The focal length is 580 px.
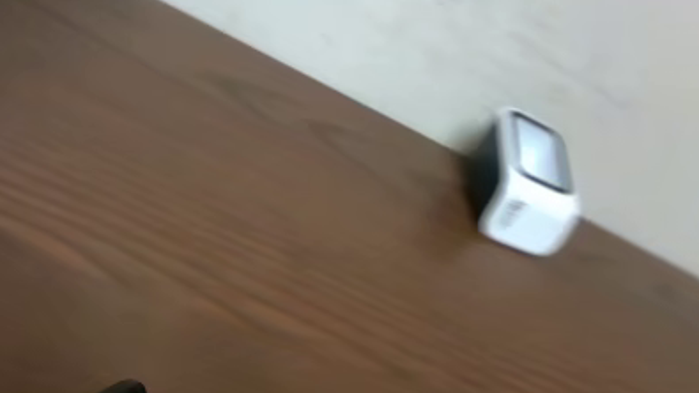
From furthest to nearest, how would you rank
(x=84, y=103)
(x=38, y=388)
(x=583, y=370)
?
(x=583, y=370)
(x=84, y=103)
(x=38, y=388)

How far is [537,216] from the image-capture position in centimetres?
50.4

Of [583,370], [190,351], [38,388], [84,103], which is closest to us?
[38,388]

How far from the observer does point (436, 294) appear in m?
0.417

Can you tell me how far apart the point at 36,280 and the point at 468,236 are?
334mm

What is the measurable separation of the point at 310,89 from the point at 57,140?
265 millimetres

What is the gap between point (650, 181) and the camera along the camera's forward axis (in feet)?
2.122

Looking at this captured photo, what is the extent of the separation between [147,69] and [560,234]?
0.379 m

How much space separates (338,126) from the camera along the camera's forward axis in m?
0.547

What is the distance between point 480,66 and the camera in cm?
58.4

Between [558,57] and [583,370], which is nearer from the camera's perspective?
[583,370]

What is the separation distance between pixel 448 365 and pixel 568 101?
360 mm

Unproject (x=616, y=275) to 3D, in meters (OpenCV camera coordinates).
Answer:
(0.293, 0.086, 0.596)

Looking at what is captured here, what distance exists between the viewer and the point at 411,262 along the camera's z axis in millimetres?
434

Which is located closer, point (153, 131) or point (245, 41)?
point (153, 131)

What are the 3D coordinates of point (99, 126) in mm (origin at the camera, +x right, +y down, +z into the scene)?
(-156, -44, 388)

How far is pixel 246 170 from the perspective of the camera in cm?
42.5

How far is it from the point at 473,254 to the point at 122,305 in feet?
0.950

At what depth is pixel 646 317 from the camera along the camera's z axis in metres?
0.556

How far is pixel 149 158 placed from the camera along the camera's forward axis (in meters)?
0.386

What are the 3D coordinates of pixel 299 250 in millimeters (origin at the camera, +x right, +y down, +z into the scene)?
(-31, 36, 387)

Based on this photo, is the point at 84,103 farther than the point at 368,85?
No

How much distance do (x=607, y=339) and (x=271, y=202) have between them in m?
0.317
